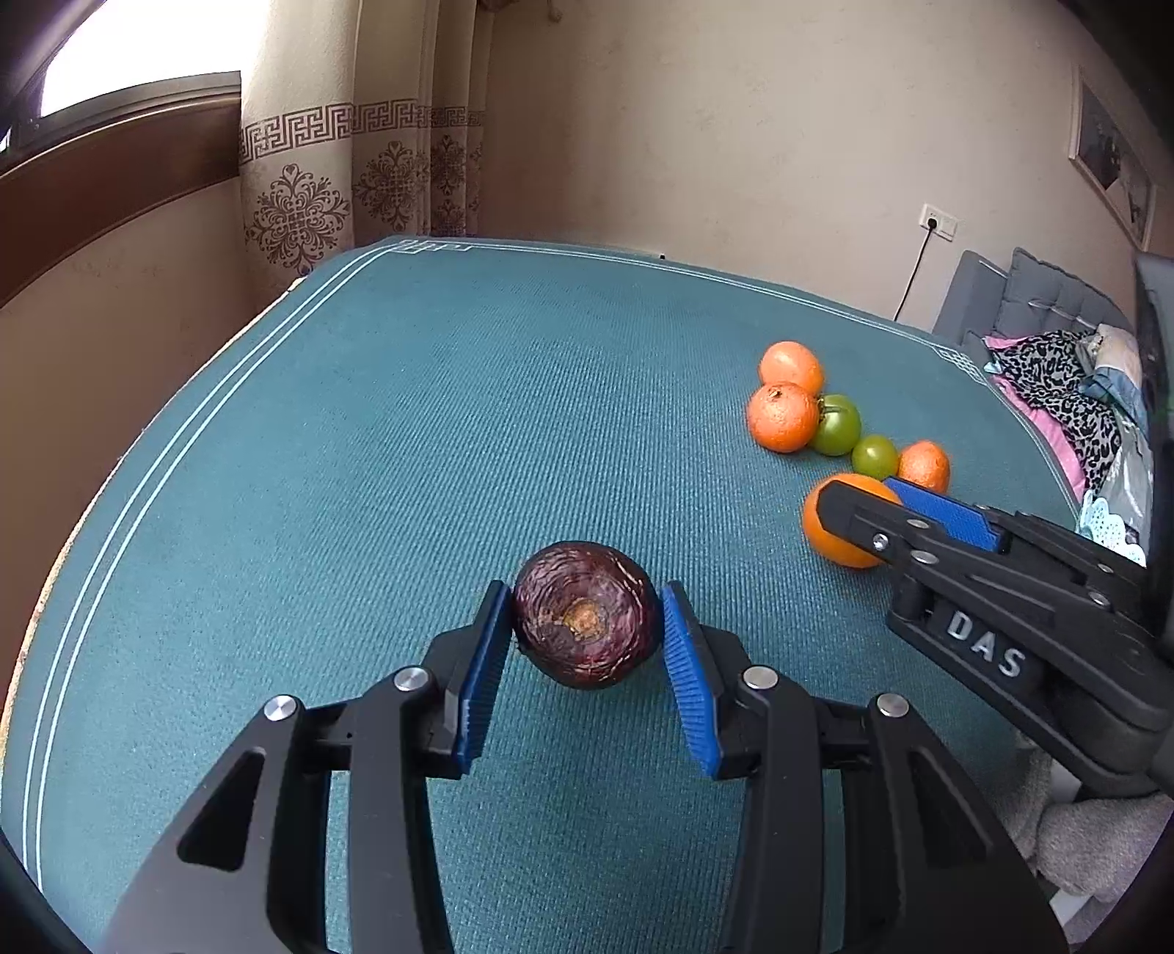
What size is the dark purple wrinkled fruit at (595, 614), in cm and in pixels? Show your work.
Physical size ~ 3.8 cm
Edge pixels: (514, 618), (660, 611)
Apparent size = sqrt((660 - 514)**2 + (618 - 611)**2) = 146 px
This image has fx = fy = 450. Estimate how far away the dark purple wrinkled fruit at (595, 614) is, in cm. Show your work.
Distance from the camera = focal length * physical size / apparent size = 450 * 3.8 / 146 = 11.7 cm
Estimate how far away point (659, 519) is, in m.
0.191
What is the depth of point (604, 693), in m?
0.137
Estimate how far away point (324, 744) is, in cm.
6.2
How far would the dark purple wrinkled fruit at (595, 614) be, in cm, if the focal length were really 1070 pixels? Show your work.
Distance from the camera = focal length * physical size / apparent size = 1070 * 3.8 / 146 = 27.8 cm
